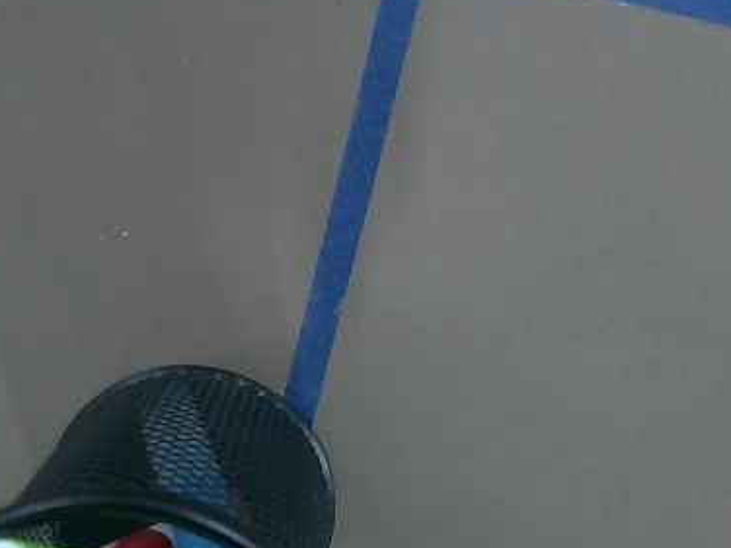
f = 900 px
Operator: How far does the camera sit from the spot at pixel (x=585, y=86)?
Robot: about 24.4 centimetres
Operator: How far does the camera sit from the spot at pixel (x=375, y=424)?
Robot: about 25.8 centimetres
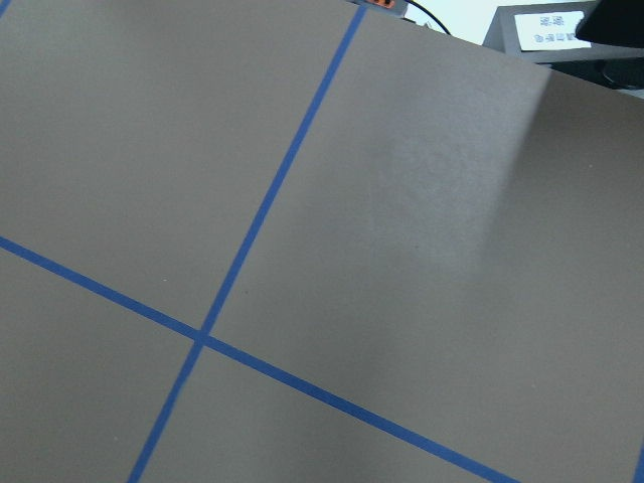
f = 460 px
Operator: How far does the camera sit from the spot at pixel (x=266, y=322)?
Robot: about 44.7 centimetres
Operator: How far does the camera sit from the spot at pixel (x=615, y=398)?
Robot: about 39.4 centimetres
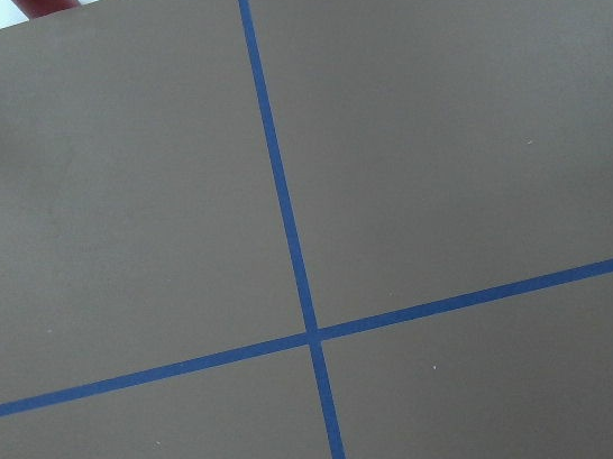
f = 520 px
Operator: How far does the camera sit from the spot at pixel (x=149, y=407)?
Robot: about 43.7 centimetres
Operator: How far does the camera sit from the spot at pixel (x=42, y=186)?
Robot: about 51.5 centimetres
